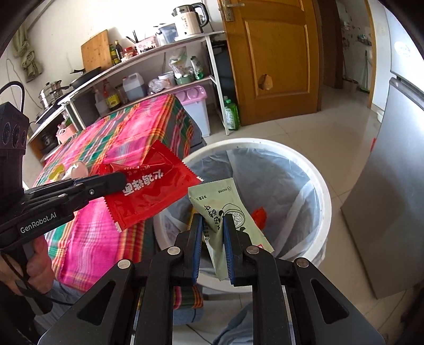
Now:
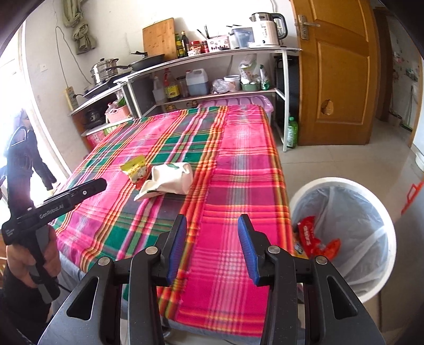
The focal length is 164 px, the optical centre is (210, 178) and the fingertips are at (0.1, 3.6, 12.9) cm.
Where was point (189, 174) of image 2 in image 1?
[80, 169]
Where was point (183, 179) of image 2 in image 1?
[74, 173]
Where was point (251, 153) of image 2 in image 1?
[135, 139]
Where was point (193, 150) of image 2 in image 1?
[99, 149]
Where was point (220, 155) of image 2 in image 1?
[112, 148]
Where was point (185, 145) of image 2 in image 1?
[95, 147]
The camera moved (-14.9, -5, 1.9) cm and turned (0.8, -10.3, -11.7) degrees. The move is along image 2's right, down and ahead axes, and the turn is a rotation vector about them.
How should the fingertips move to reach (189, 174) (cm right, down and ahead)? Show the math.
Match in image 1: (80, 169)
Lens distortion: too large to triangulate
Estimated depth ≈ 23.7 cm
Right of the camera = (x - centre x) × depth / focal length = (189 - 210) × 23.7 / 164 = -3.0 cm
Down from the camera = (y - centre y) × depth / focal length = (174 - 178) × 23.7 / 164 = -0.6 cm
From the fingertips = (right, down, depth) - fingertips = (-3.0, -0.6, 23.7) - (0.1, 3.6, 12.9) = (-3.1, -4.2, 10.8) cm
If I closed now, would that point be between the fingertips? no
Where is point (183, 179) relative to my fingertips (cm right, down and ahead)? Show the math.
Match in image 1: (74, 173)
Lens distortion: too large to triangulate
Estimated depth ≈ 22.4 cm
Right of the camera = (x - centre x) × depth / focal length = (183 - 210) × 22.4 / 164 = -3.7 cm
Down from the camera = (y - centre y) × depth / focal length = (179 - 178) × 22.4 / 164 = 0.1 cm
From the fingertips = (right, down, depth) - fingertips = (-3.7, 0.1, 22.4) - (0.1, 3.6, 12.9) = (-3.8, -3.5, 9.5) cm
If I closed now, would that point be between the fingertips? no
